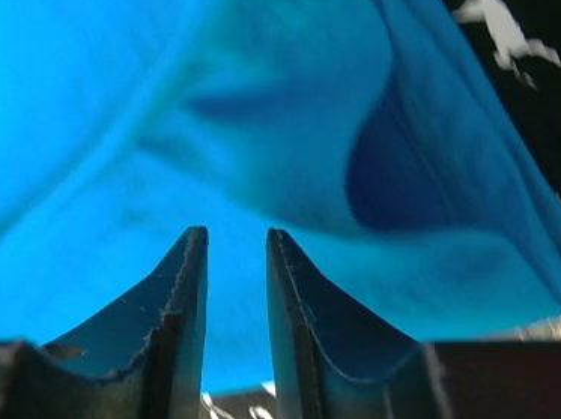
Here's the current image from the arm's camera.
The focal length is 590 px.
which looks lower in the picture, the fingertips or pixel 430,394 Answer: pixel 430,394
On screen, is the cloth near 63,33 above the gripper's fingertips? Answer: yes
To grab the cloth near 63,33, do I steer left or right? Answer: left
